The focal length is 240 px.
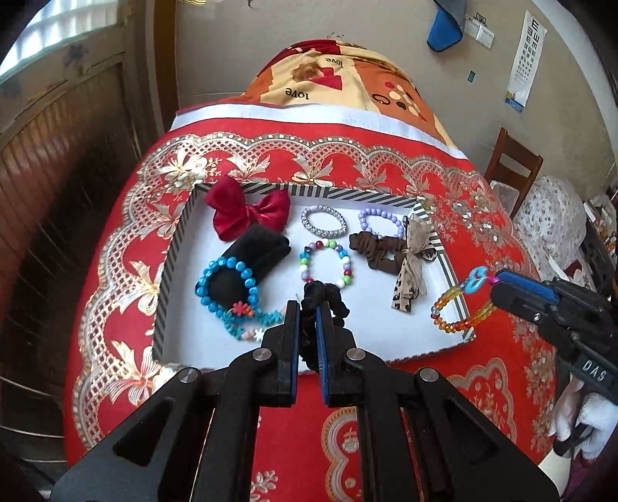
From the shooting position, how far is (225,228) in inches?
10.60

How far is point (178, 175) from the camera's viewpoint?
1.112 ft

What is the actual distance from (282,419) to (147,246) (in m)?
0.26

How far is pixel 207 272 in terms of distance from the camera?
0.21 metres

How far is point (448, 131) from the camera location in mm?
751

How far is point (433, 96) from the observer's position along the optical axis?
2.082ft

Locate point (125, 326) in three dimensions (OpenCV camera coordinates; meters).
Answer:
(-0.194, 0.080, 0.194)

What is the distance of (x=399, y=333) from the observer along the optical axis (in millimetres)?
242

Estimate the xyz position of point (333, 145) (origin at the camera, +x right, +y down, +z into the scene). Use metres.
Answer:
(0.050, -0.194, 0.397)

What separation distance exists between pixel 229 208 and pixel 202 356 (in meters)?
0.17

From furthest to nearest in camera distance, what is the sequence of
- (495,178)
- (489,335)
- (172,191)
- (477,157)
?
(477,157)
(495,178)
(172,191)
(489,335)

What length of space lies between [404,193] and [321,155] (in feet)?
0.54

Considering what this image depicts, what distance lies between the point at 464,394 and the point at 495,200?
19.32 inches

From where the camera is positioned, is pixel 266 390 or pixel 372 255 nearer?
pixel 266 390

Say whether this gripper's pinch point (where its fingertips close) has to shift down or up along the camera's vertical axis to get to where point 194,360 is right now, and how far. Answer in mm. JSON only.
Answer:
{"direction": "down", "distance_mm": 67}

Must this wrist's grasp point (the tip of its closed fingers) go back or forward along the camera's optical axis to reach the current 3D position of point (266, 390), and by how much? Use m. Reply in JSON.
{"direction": "back", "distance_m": 0.062}

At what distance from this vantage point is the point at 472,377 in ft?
0.71

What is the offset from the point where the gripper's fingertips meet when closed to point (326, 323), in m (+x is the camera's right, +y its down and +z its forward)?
(0.009, -0.004, -0.029)

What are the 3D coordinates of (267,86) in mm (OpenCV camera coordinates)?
(-88, -384, 447)

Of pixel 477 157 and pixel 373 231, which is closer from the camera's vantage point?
pixel 373 231

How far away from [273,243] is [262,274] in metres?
0.04

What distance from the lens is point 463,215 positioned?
1.334 feet

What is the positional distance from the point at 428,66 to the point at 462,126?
0.31 m

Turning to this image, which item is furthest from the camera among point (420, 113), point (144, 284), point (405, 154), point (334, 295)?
point (420, 113)

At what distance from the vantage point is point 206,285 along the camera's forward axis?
210 millimetres

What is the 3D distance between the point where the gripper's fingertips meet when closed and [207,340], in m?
0.13
